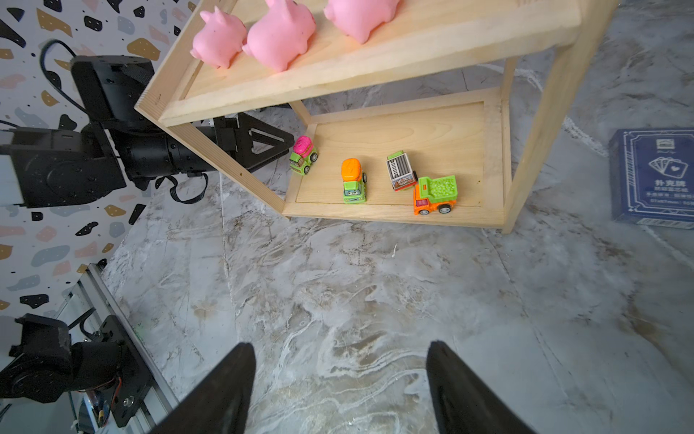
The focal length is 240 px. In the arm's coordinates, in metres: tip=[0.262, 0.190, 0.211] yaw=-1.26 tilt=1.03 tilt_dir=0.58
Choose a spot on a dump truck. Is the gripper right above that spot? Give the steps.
Dump truck: pixel (435, 192)
Spot straight below the gripper: (419, 358)
Offset right in the picture ≈ 0.046 m
Offset up in the picture ≈ 0.147 m
Picture right, in the arm's axes = (cos(yaw), sin(yaw)) = (cos(-1.26), sin(-1.26)) = (0.306, -0.952)
Picture up, in the arm's axes = (-sin(yaw), cos(yaw)) = (0.952, 0.306)
Move = offset right · picture right + offset up · picture up = 0.046 · (0.306, -0.952) + 0.147 · (0.952, 0.306) = (0.154, 0.001) m
Goal = tip + move = (0.262, 0.190) + (0.154, 0.001) = (0.416, 0.191) m
Length of the move = √(0.154² + 0.001²) = 0.154 m
Lined up (within 0.02 m)? 0.154 ≥ 0.02, so no
